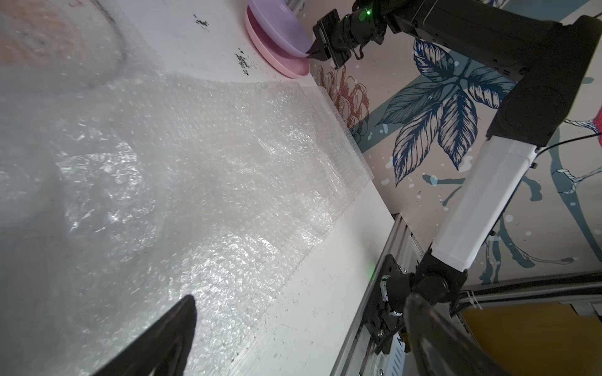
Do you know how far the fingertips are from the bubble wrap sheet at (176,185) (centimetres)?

20.5 centimetres in a straight line.

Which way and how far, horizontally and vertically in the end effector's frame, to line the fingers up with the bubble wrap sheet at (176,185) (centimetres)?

It's 13.9 centimetres left and 2.2 centimetres down in the gripper's frame.

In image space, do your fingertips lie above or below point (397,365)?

In the photo, the fingertips are above point (397,365).

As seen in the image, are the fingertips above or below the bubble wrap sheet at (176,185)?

The fingertips appear below the bubble wrap sheet at (176,185) in the image.

